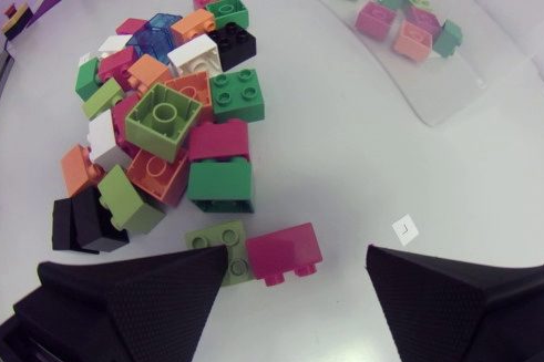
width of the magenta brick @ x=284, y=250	0.018 metres.
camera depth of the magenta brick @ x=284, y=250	0.110 metres.
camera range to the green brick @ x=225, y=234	0.123 metres.
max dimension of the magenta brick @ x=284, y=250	0.032 metres.
